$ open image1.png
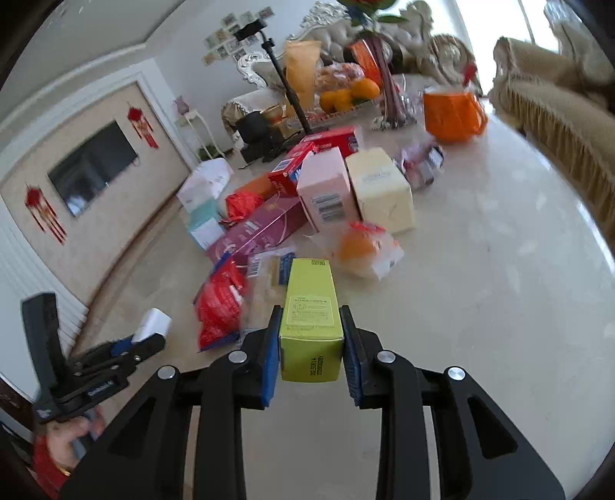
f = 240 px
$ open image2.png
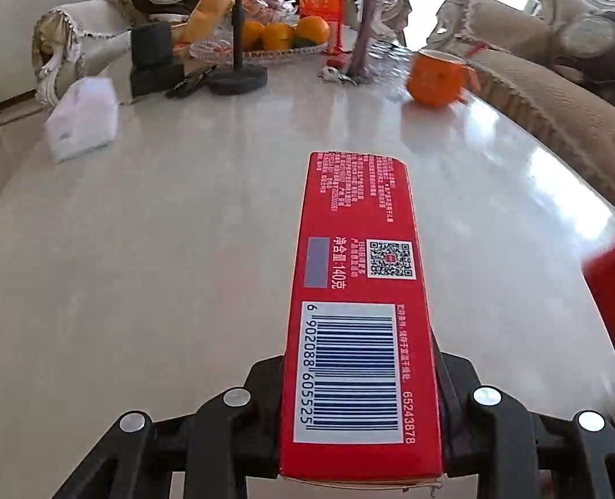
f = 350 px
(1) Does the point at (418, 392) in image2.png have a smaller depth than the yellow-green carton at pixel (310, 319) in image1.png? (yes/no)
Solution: Yes
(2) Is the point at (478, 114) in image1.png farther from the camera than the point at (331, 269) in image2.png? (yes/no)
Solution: Yes
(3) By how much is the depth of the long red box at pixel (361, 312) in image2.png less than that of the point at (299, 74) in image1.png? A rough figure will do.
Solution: 48cm
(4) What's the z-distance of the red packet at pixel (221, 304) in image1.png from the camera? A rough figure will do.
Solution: ~19cm
